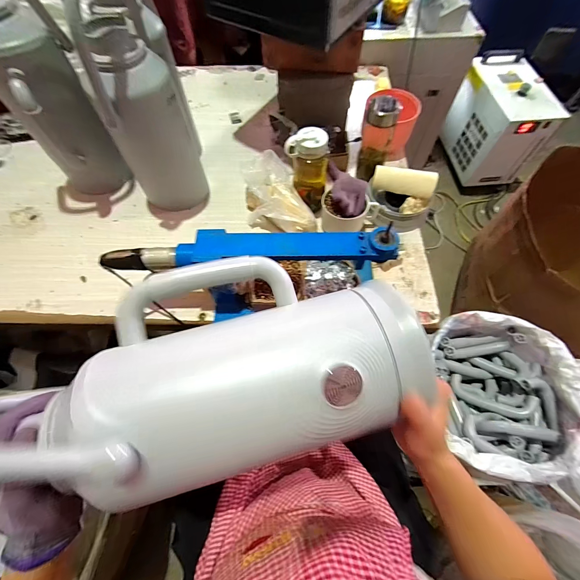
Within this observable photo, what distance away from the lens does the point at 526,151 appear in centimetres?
150.4

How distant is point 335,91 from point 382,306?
68.8 cm

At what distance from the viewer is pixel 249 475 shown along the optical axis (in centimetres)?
49.6

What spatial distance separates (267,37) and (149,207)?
48.9 cm

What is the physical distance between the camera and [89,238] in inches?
28.71

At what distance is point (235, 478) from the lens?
19.26 inches

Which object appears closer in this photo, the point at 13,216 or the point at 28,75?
the point at 28,75

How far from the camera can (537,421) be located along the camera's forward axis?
698 millimetres

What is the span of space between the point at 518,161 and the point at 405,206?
54.53 inches

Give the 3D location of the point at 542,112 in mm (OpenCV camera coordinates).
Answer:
(1167, -817, 1329)

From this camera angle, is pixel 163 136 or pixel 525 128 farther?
pixel 525 128

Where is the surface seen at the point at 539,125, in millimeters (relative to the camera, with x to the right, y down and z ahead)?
(1178, -774, 1357)

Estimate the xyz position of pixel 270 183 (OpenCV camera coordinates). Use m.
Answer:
(-0.048, -0.265, 0.730)

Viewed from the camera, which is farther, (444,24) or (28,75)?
(444,24)

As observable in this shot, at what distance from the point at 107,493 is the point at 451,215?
74.62 inches

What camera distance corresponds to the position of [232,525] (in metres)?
0.43

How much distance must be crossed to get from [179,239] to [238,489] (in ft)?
1.85

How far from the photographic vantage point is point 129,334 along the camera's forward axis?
30.0cm

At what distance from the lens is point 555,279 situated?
804 mm

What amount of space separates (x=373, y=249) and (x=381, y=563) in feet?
1.30

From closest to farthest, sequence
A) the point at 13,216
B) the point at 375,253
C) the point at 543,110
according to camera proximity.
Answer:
1. the point at 375,253
2. the point at 13,216
3. the point at 543,110

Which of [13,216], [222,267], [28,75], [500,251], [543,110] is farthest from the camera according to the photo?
[543,110]

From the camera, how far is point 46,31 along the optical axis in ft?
1.86
